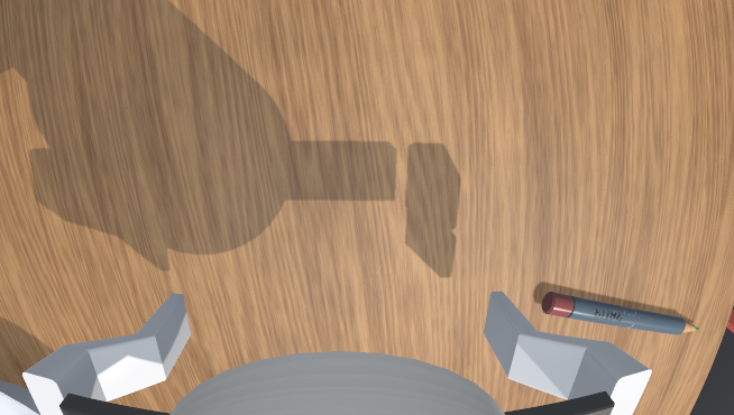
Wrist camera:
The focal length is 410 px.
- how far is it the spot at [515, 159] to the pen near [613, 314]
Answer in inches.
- around 3.5 inches
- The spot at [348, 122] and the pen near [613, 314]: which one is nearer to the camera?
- the spot at [348, 122]
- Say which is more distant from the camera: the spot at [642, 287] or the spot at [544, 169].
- the spot at [642, 287]
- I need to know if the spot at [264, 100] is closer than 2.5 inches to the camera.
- no
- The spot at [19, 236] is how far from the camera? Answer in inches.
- around 5.6 inches
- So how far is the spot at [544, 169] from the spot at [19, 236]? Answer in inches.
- around 9.2 inches
